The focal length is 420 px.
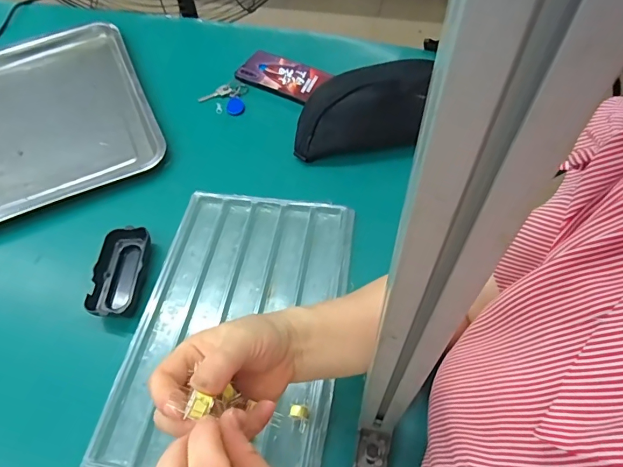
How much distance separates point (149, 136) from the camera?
1.976ft

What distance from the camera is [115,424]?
39.8 cm

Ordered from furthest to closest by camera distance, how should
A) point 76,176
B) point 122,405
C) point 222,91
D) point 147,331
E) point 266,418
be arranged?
point 222,91 → point 76,176 → point 147,331 → point 122,405 → point 266,418

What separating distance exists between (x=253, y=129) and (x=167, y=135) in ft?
0.411

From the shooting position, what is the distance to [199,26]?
0.781m

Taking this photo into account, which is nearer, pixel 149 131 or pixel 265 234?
pixel 265 234

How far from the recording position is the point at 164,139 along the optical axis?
59.8cm

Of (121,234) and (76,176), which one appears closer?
(121,234)

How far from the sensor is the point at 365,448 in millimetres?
370

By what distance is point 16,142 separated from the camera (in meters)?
0.624

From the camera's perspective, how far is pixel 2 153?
0.610 meters

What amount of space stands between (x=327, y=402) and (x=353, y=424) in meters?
0.032

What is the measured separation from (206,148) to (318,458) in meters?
0.446

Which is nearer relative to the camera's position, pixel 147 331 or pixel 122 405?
pixel 122 405

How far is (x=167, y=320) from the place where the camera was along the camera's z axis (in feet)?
1.523

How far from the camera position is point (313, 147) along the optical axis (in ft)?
1.805

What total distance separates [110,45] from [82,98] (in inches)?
4.57

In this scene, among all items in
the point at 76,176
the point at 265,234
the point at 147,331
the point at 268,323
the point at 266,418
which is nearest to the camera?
the point at 266,418

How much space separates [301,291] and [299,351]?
0.522ft

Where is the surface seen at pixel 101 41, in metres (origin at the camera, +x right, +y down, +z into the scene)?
(-0.361, -0.330, 0.725)

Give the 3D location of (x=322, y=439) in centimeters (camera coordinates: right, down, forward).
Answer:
(0.9, 18.4, 37.3)

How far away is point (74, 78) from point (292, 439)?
65.7cm

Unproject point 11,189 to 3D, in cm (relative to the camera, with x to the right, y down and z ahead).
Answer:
(-41.1, -6.1, 57.1)
